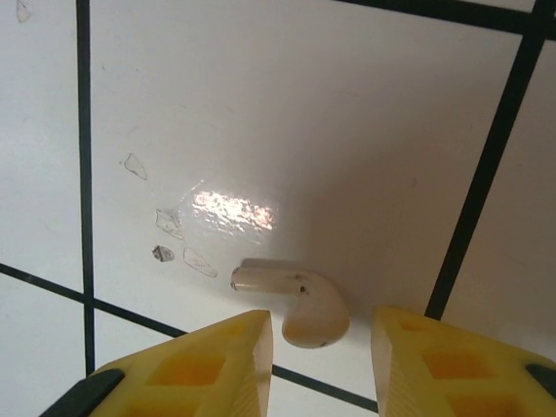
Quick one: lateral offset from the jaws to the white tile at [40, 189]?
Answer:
Left by 8.3 centimetres.
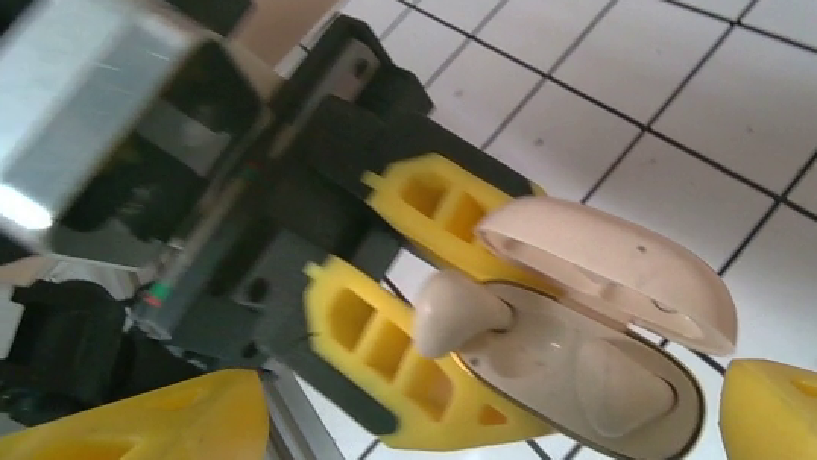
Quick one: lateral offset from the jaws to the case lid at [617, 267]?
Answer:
Right by 2.3 centimetres.
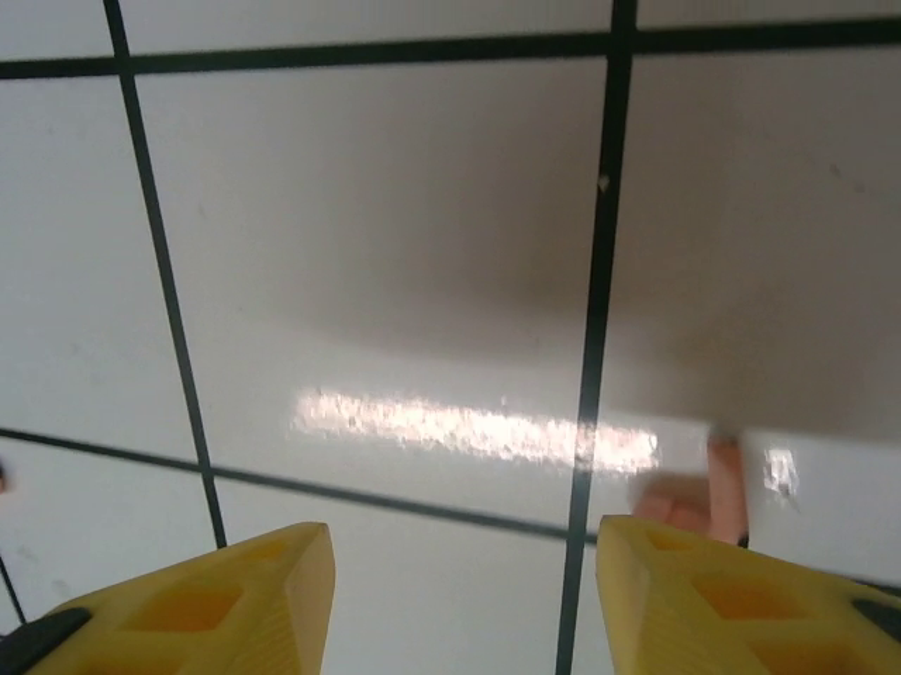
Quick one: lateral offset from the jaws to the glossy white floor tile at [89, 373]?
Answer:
Left by 10.1 centimetres.
